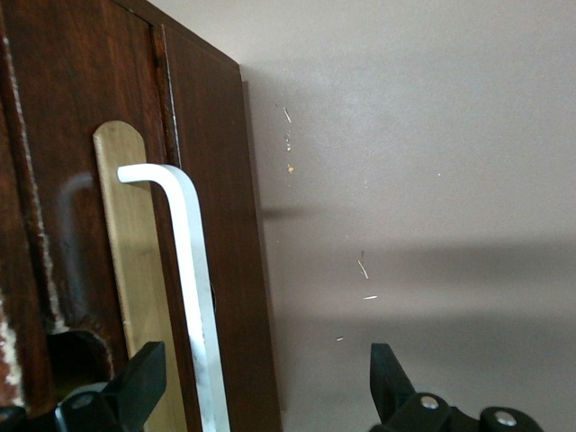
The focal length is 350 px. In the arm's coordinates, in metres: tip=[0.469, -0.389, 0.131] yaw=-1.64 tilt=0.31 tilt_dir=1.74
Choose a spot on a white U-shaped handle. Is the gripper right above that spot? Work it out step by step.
White U-shaped handle: pixel (173, 179)
Where the gripper would land: (326, 267)
Error right in the image ~ -0.036 m
Error up in the image ~ 0.082 m
Image right, in the arm's axes = (cos(yaw), sin(yaw)) = (cos(-1.64), sin(-1.64)) = (-0.069, -0.998)
Image up, in the arm's axes = (-sin(yaw), cos(yaw)) = (0.998, -0.069)
Move = error right * image right + error up * image up = -0.036 * (-0.069, -0.998) + 0.082 * (0.998, -0.069) = (0.084, 0.030) m
New position = tip + move = (0.469, -0.389) + (0.084, 0.030) = (0.553, -0.359) m
Distance to move = sqrt(0.084**2 + 0.030**2) = 0.089 m
Lined up (within 0.02 m)? 0.089 >= 0.02, so no
